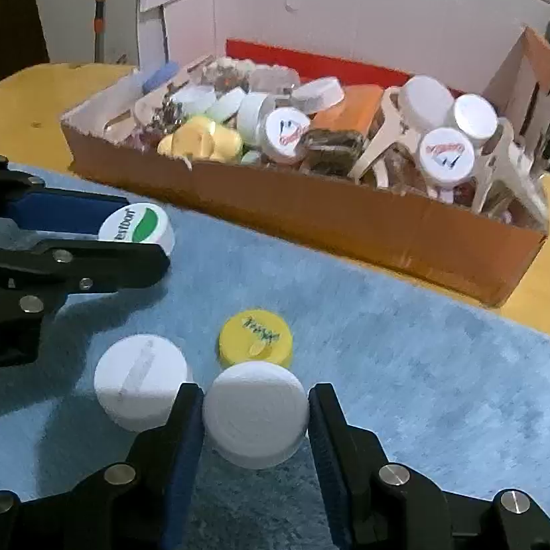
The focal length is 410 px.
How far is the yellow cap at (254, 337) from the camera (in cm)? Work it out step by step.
Actual span ~ 2.9 cm
Endpoints: (218, 337), (292, 338)
Apparent span = sqrt((292 - 218)**2 + (338 - 337)**2) = 74 px
Distance from the camera = focal length * actual span / apparent span = 410 * 2.9 / 74 = 16.1 cm
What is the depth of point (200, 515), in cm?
12.8
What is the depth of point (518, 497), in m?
0.061
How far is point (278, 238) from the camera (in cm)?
21.1
